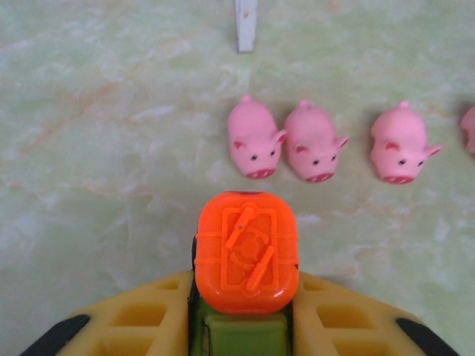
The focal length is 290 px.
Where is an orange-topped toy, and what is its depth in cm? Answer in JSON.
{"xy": [246, 261], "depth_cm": 6.7}
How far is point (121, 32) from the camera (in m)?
0.228
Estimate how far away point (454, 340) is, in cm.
15.4
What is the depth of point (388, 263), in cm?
16.8
